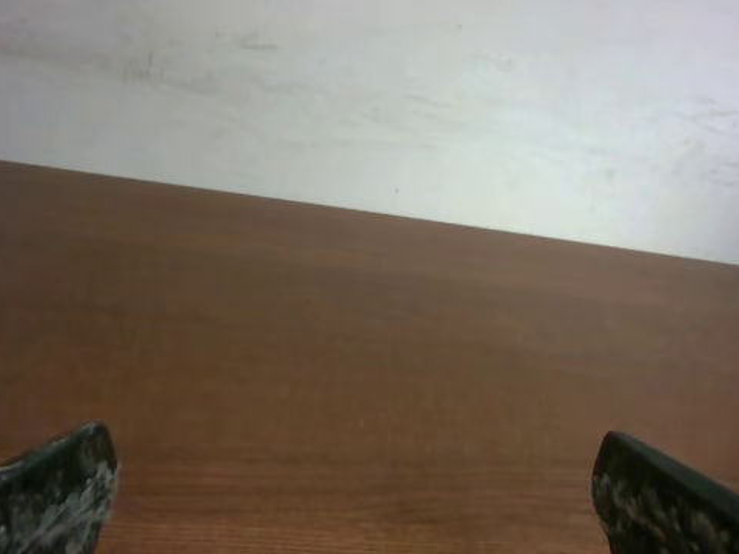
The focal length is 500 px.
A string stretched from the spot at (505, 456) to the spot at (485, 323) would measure sixteen centimetres.
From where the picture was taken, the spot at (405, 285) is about fifty centimetres away.
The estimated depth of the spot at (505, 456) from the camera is thirty-three centimetres.
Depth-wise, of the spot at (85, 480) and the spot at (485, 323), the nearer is the spot at (85, 480).
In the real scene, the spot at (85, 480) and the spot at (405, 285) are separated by forty-two centimetres, point to point.
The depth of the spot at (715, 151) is sixty-three centimetres.
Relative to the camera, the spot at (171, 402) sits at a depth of thirty-one centimetres.
